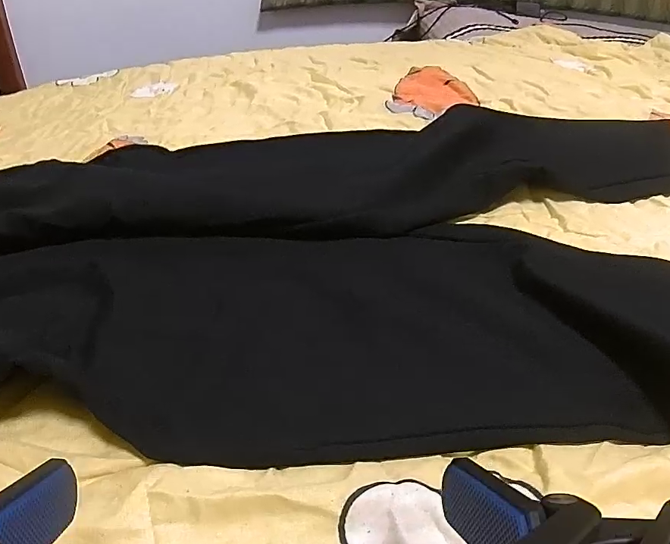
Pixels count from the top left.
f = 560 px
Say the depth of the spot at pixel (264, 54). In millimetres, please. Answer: around 754 millimetres
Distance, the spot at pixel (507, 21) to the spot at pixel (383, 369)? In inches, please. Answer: around 41 inches
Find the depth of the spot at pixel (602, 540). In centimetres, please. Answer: around 8 centimetres
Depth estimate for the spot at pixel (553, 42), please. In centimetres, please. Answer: around 79 centimetres
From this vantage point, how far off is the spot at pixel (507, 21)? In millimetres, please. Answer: around 1046 millimetres
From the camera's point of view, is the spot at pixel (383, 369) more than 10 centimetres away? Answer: yes
